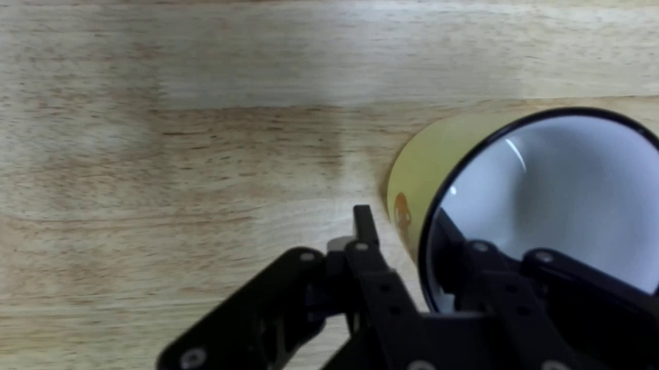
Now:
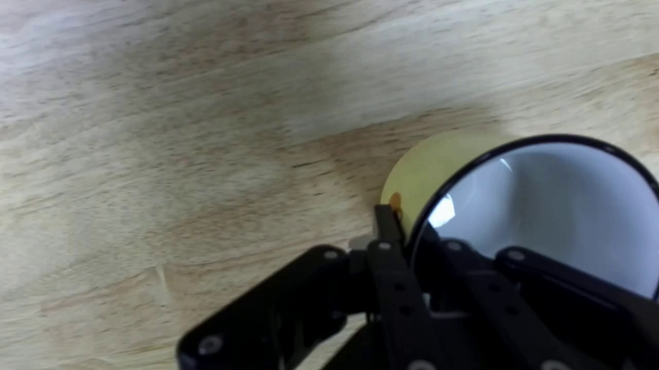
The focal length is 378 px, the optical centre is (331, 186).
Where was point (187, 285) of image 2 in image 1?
[18, 242]
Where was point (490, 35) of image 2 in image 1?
[393, 43]
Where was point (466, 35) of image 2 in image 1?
[369, 37]
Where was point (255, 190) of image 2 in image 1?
[116, 150]
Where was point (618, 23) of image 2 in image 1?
[513, 62]
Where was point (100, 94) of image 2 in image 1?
out of view
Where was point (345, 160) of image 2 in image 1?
[222, 138]
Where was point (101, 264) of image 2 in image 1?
out of view
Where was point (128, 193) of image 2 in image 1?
out of view
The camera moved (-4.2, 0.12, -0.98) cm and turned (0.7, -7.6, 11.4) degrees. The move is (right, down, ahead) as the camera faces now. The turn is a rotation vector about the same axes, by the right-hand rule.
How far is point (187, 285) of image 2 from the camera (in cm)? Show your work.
In image 1: (18, 242)
Lens distortion: small
Without the rotation = (18, 242) rotated by (-0.7, 7.6, -11.4) degrees = (109, 292)
Shift in x = 109 - 187 = -78 px
Pixels from centre = 109 - 331 = -222 px
Depth = (focal length * move right - pixels from centre * move ahead) / shift = (378 * (-4.2) - (-222) * (-0.98)) / (-78) = (-1587.6 - 217.56) / (-78) = -1805.16 / (-78) = 23.1 cm
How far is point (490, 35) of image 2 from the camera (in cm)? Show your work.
In image 1: (393, 43)
Lens distortion: small
Without the rotation = (393, 43) rotated by (-0.7, 7.6, -11.4) degrees = (415, 30)
Shift in x = 415 - 490 = -75 px
Pixels from centre = 415 - 331 = 84 px
Depth = (focal length * move right - pixels from centre * move ahead) / shift = (378 * (-4.2) - 84 * (-0.98)) / (-75) = (-1587.6 - (-82.32)) / (-75) = -1505.28 / (-75) = 20.1 cm
